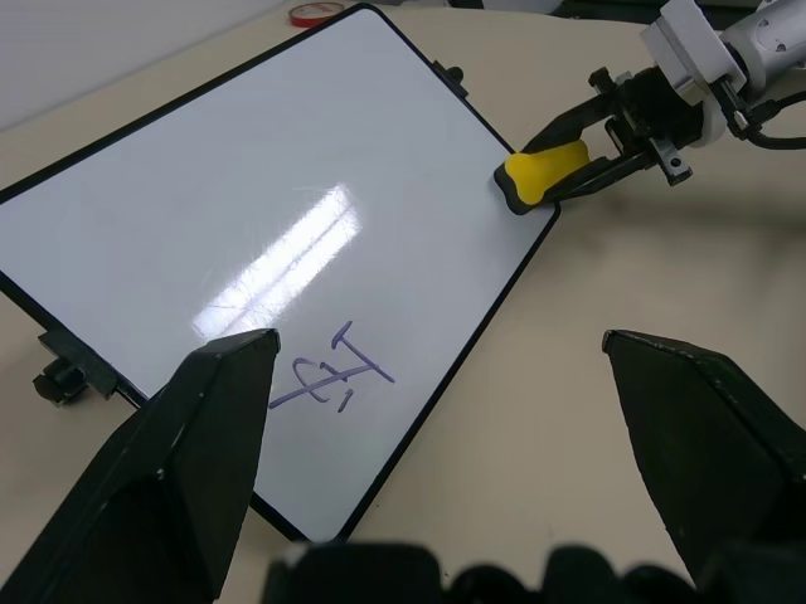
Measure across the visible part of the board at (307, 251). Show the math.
True span ~ 20.7 cm
Opposite edges: (149, 115), (451, 375)
Span in pixels = sqrt((451 - 149)**2 + (375 - 115)**2) = 399 px
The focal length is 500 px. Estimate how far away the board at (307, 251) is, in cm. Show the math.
Distance from the camera = focal length * true span / span in pixels = 500 * 20.7 / 399 = 25.9 cm
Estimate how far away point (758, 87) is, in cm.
29.0
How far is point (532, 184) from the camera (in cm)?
34.3
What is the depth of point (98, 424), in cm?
26.9
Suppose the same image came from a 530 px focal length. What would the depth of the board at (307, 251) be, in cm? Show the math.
Distance from the camera = focal length * true span / span in pixels = 530 * 20.7 / 399 = 27.5 cm
